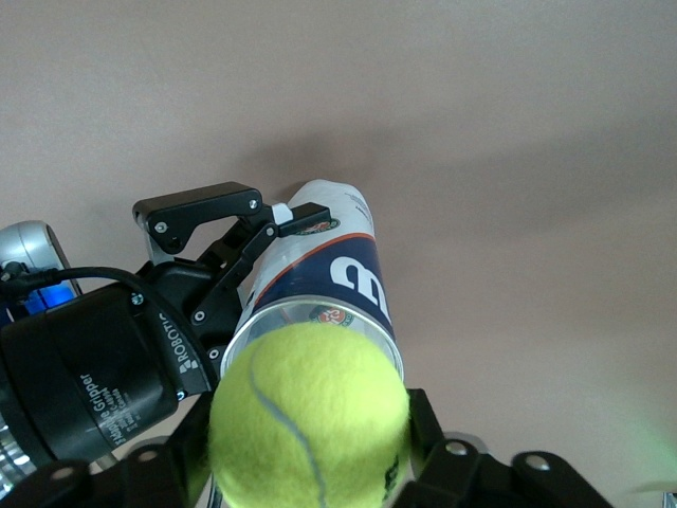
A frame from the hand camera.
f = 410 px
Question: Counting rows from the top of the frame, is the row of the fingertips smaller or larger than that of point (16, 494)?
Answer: Smaller

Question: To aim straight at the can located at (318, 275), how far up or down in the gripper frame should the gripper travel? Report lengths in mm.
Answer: Up 50 millimeters

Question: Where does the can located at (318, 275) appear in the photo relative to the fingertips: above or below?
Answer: Above

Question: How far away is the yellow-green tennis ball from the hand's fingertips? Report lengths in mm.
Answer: Approximately 52 millimeters

